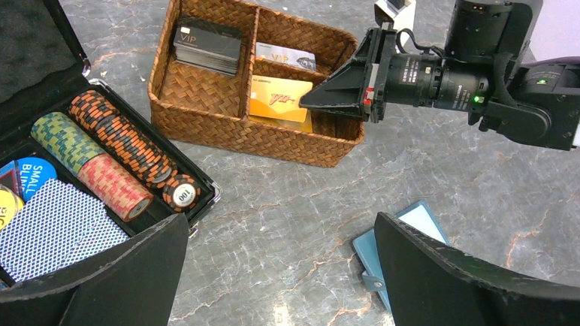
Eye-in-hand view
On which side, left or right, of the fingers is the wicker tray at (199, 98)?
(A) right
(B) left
B

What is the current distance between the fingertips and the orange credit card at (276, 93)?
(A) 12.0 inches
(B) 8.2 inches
A

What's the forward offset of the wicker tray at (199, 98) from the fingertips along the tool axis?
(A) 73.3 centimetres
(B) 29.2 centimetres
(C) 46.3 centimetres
B

